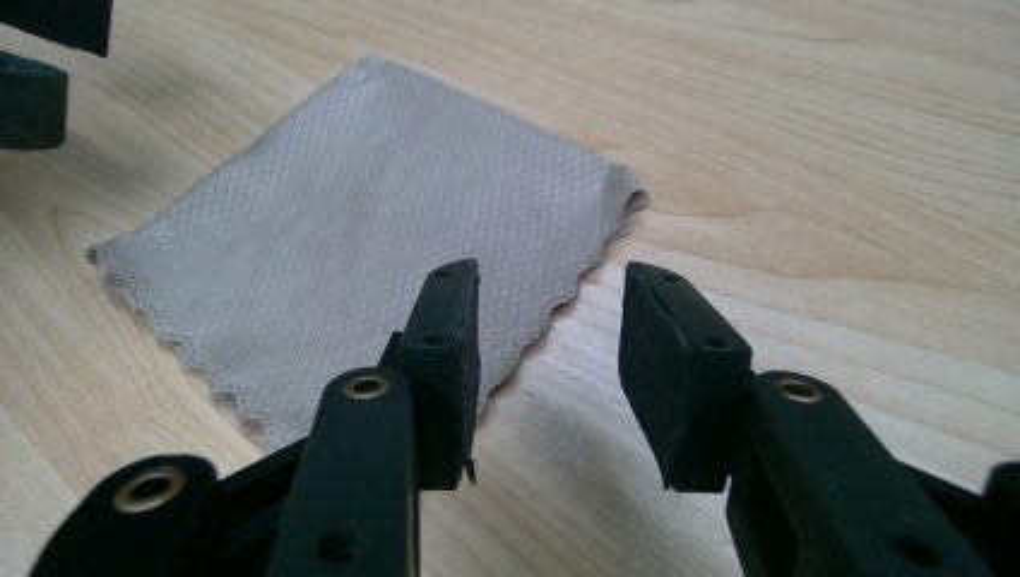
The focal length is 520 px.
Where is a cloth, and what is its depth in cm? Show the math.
Pixel: (398, 181)
Endpoints: (209, 383), (557, 138)
Size in pixels = √((557 - 209)² + (383 - 138)²) = 426 px
Real size ≈ 13.3 cm
Depth = focal length · real size / size in pixels = 520 · 13.3 / 426 = 16.2 cm
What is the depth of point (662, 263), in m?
0.153
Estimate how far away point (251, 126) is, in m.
0.203
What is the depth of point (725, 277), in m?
0.148
